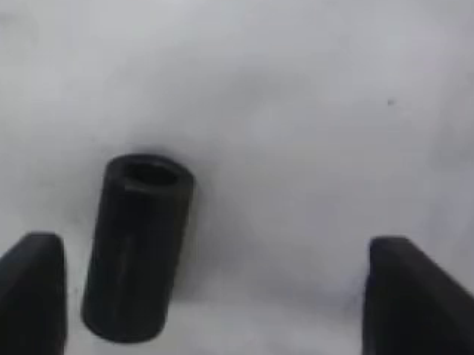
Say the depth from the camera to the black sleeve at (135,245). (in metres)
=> Somewhere near 0.144 metres.
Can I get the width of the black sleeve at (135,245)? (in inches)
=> It's about 0.7 inches across.
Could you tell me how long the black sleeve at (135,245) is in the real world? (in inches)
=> Probably 1.5 inches.
